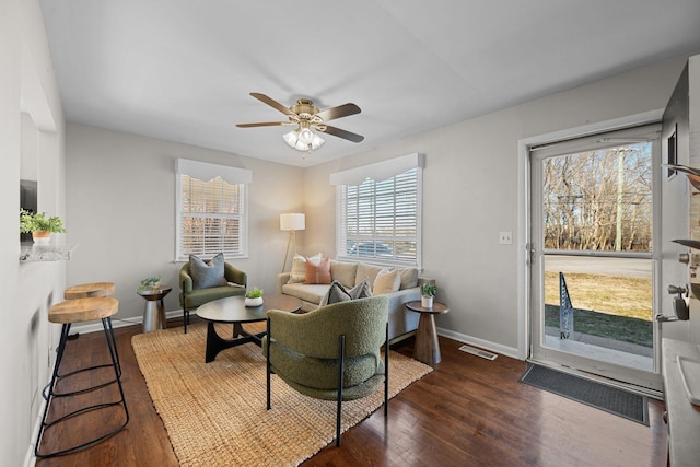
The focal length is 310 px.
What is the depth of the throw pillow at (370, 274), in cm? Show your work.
Opposite edges: (356, 269), (382, 269)
Real size ≈ 35.2 cm
Size in pixels = 382 − 356 = 26 px
Distance = focal length × real size ÷ size in pixels = 310 × 35.2 ÷ 26 = 419.7 cm
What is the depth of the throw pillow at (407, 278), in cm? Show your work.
Opposite edges: (409, 267), (409, 288)
Real size ≈ 24.6 cm
Size in pixels = 288 − 267 = 21 px
Distance = focal length × real size ÷ size in pixels = 310 × 24.6 ÷ 21 = 363.1 cm
